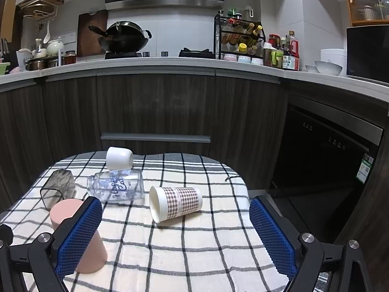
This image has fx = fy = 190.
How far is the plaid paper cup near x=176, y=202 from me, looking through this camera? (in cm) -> The depth is 33.7 cm.
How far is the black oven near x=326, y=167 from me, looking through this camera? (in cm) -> 54.9 cm or so.
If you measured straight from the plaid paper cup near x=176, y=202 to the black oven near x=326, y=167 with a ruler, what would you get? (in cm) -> Around 61.4 cm, point to point.
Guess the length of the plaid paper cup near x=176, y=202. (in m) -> 0.108 m end to end.
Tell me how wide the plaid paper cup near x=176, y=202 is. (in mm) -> Roughly 60 mm.
